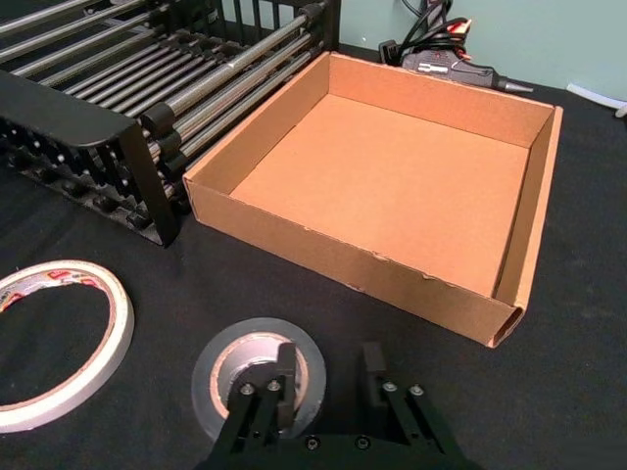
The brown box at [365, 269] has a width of 8.0 inches.
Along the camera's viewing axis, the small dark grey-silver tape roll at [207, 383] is 7.1 inches out.
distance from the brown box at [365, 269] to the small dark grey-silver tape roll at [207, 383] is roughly 3.9 inches
